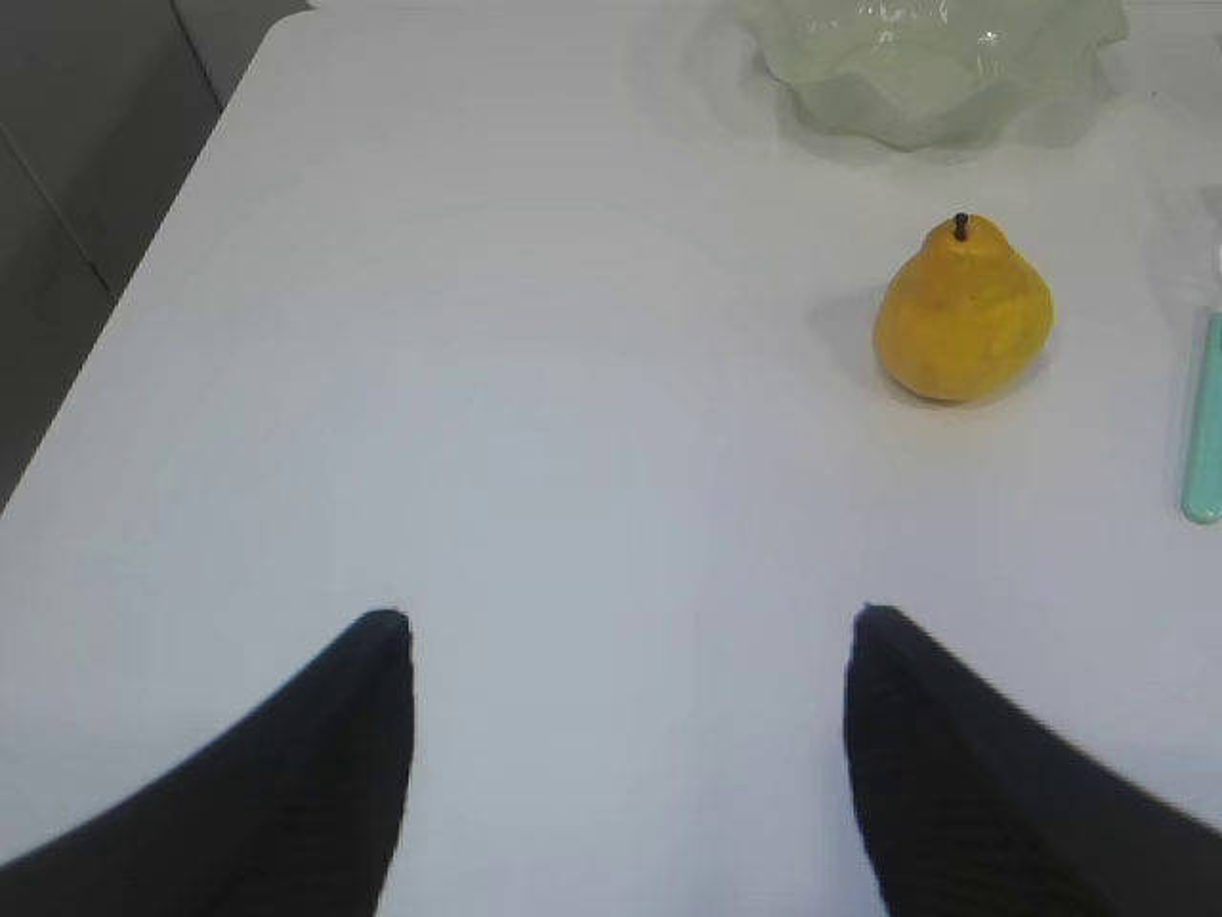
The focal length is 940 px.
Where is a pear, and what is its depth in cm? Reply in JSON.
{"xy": [965, 316], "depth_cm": 38.3}
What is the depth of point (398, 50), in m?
0.634
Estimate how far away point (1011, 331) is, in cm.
39.1
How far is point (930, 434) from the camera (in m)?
0.421
